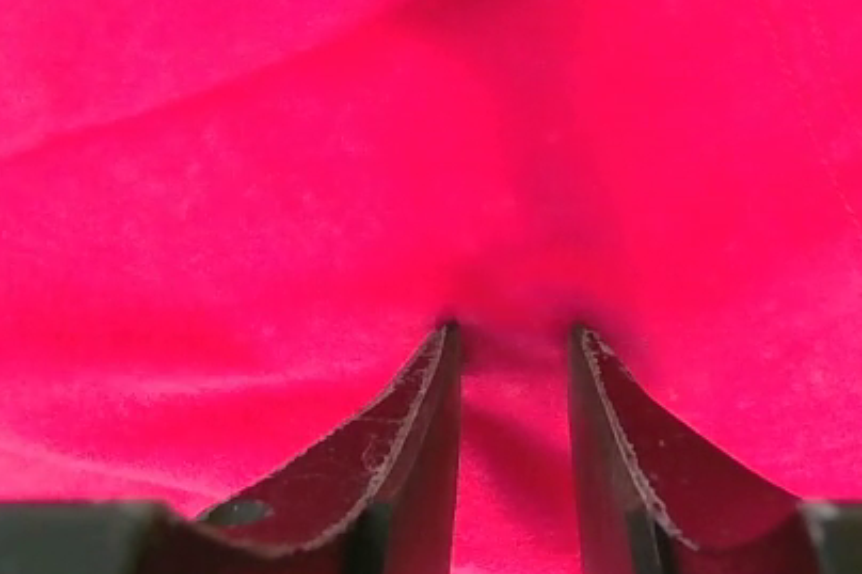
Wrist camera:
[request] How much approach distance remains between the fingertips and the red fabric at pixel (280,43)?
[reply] 1.2 in
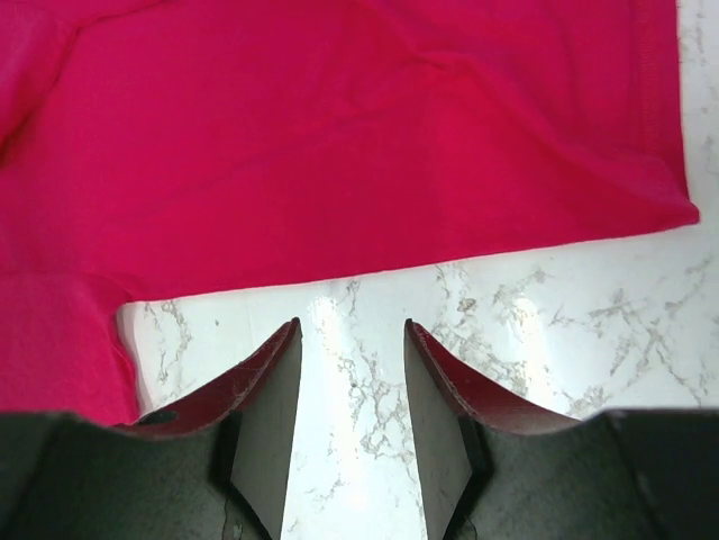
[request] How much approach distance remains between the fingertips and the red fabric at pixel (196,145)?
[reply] 8.4 in
